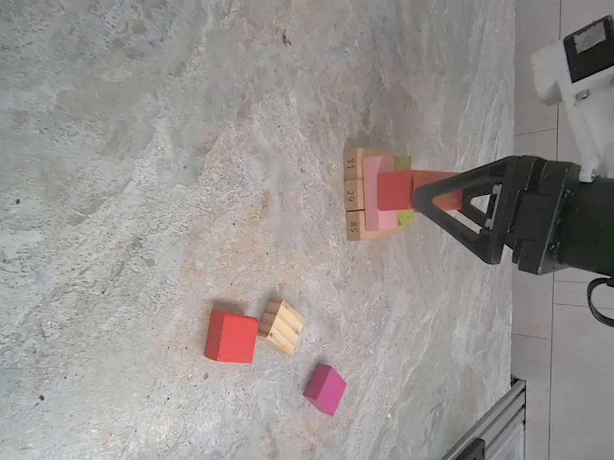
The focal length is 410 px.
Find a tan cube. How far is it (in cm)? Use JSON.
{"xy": [279, 328], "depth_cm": 30.5}
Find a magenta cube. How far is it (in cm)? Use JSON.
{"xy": [324, 390], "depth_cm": 35.0}
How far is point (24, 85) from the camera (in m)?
0.197
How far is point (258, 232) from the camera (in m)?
0.302
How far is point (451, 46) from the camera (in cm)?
50.5
